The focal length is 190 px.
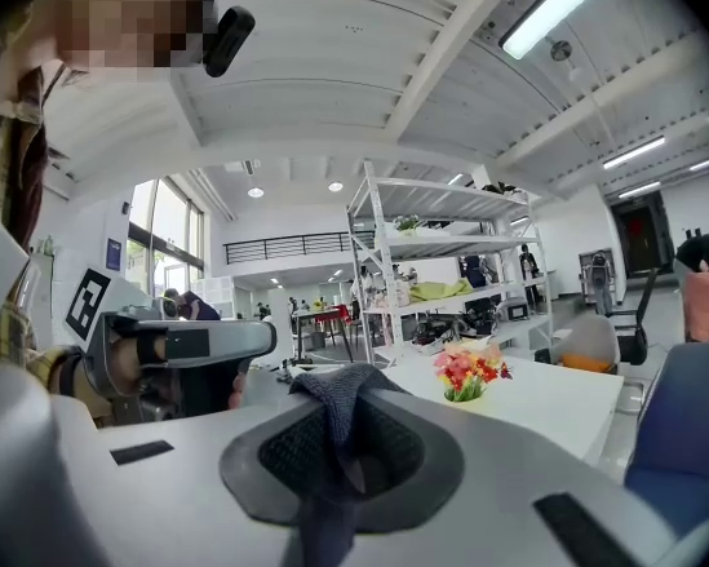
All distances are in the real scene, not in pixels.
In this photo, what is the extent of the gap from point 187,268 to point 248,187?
136.25 inches

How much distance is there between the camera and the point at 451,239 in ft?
4.279

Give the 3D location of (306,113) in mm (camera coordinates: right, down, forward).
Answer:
(-451, -1682, 1544)

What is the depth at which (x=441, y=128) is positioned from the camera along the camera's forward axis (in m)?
1.902

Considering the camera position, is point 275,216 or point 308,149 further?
point 275,216

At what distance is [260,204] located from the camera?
700.0 centimetres

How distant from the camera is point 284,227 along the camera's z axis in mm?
7080

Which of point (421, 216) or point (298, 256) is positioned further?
point (298, 256)

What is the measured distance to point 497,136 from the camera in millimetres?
1958

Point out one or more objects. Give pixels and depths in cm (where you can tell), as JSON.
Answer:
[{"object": "cloth", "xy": [337, 412]}, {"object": "flower pot", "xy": [468, 372], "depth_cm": 38.0}]

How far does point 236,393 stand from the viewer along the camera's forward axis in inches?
5.63

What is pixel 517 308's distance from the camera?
1.744m

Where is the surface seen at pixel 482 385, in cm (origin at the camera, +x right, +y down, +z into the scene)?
(31.8, 24.8, 39.9)

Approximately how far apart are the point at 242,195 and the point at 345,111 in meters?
6.352

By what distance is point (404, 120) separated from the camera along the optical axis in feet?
5.234

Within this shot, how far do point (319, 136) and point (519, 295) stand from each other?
304.0 cm

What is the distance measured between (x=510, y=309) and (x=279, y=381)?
2.743 m

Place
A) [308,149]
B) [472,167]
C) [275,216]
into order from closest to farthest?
[308,149] → [472,167] → [275,216]
